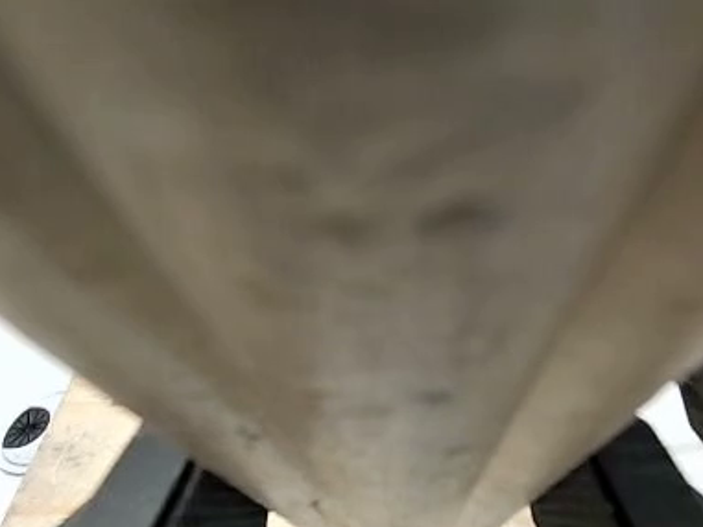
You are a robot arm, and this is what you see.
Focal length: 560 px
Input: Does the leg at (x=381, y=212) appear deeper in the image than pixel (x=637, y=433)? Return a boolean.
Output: False
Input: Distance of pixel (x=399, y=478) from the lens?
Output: The camera is 6.6cm from pixel (x=399, y=478).
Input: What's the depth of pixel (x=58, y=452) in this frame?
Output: Around 20.0cm.
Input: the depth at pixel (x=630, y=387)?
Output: Approximately 5.2cm.
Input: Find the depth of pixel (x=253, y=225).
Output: 4.2cm from the camera.
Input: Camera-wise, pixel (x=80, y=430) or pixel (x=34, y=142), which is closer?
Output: Pixel (x=34, y=142) is in front.
